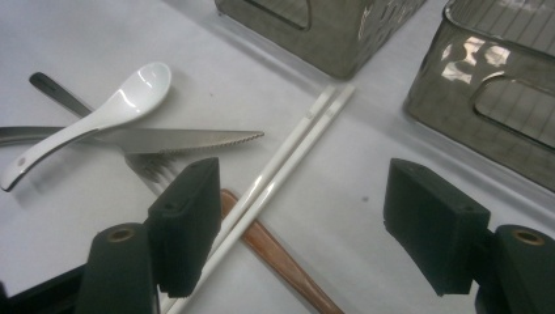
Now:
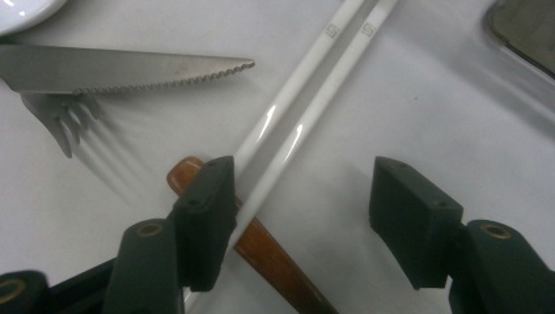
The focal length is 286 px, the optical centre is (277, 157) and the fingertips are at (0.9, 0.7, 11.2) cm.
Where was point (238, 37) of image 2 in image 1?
[255, 121]
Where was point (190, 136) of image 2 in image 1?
[224, 178]
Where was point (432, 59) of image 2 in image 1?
[373, 129]
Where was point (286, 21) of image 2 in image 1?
[283, 111]
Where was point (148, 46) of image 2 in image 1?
[202, 128]
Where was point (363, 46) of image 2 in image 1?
[328, 123]
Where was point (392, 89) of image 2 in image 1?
[348, 147]
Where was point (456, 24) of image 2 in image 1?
[387, 109]
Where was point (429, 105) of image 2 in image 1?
[374, 156]
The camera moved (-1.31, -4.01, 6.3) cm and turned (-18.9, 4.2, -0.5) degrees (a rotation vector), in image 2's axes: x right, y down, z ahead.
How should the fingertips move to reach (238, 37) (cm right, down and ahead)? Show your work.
Match in image 1: (255, 121)
Lens distortion: small
With the camera's turn undone = (255, 121) rotated by (18.9, -4.2, 0.5) degrees = (231, 16)
Disparity in y = 16 - 37 = -21 px
Pixels from centre = 16 - 157 = -141 px
Depth = (focal length · move down - pixels from centre · move ahead) / disparity = (286 · (-4.01) - (-141) · 6.3) / (-21) = (-1146.86 - (-888.3)) / (-21) = -258.56 / (-21) = 12.3 cm
Right of the camera = (x - centre x) · depth / focal length = (238 - 277) · 12.3 / 286 = -1.7 cm
Down from the camera = (y - centre y) · depth / focal length = (37 - 157) · 12.3 / 286 = -5.2 cm
From the fingertips = (right, down, depth) - fingertips = (-1.7, -5.2, 12.3) - (0.9, 0.7, 11.2) = (-2.6, -5.9, 1.1) cm
Between the fingers? no
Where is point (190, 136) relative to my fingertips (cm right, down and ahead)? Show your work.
Match in image 1: (224, 178)
Lens distortion: small
With the camera's turn undone = (224, 178) rotated by (18.9, -4.2, 0.5) degrees = (200, 81)
Disparity in y = 81 - 136 = -55 px
Pixels from centre = 81 - 157 = -76 px
Depth = (focal length · move down - pixels from centre · move ahead) / disparity = (286 · (-4.01) - (-76) · 6.3) / (-55) = (-1146.86 - (-478.8)) / (-55) = -668.06 / (-55) = 12.1 cm
Right of the camera = (x - centre x) · depth / focal length = (190 - 277) · 12.1 / 286 = -3.7 cm
Down from the camera = (y - centre y) · depth / focal length = (136 - 157) · 12.1 / 286 = -0.9 cm
From the fingertips = (right, down, depth) - fingertips = (-3.7, -0.9, 12.1) - (0.9, 0.7, 11.2) = (-4.6, -1.6, 0.9) cm
Between the fingers? maybe
